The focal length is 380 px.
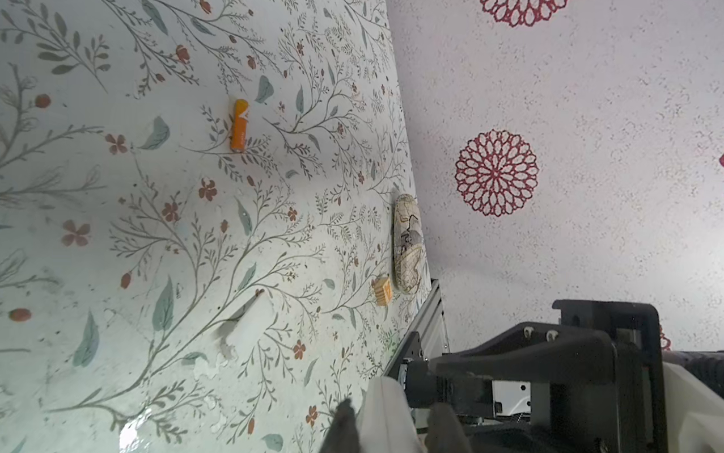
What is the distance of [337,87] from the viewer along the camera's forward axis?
19.96 inches

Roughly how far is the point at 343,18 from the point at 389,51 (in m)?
0.19

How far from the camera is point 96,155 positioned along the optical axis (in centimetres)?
23.0

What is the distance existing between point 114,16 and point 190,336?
0.643 feet

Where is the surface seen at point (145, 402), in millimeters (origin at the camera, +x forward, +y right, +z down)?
(243, -126, 96)

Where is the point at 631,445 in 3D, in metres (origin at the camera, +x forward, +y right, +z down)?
(0.155, 0.115, 0.087)

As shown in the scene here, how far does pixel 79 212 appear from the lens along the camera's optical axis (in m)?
0.22

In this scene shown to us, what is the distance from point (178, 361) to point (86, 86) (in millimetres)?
164

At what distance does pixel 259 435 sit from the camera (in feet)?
1.06

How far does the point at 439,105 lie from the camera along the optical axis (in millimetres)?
788

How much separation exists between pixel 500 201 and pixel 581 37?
12.89 inches

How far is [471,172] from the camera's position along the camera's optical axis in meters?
0.79

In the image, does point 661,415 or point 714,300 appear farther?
point 714,300

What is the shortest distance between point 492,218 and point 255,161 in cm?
58.6

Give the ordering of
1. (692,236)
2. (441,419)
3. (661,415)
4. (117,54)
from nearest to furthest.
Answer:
1. (441,419)
2. (661,415)
3. (117,54)
4. (692,236)

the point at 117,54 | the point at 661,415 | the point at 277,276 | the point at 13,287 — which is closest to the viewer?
the point at 661,415

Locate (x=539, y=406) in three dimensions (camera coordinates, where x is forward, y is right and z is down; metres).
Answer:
(0.214, 0.103, 0.097)

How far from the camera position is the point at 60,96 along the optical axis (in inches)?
8.49

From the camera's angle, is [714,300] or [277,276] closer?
[277,276]

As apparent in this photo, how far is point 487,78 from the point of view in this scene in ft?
2.43

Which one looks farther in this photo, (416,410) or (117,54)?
(416,410)

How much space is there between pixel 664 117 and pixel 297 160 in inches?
26.27

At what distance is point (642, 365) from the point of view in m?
0.16
